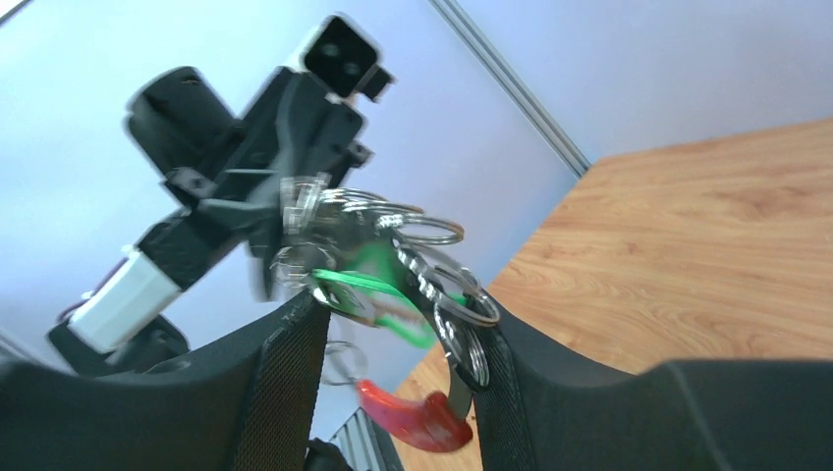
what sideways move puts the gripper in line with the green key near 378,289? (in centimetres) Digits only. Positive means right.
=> -0.3
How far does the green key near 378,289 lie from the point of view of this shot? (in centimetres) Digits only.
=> 11.7
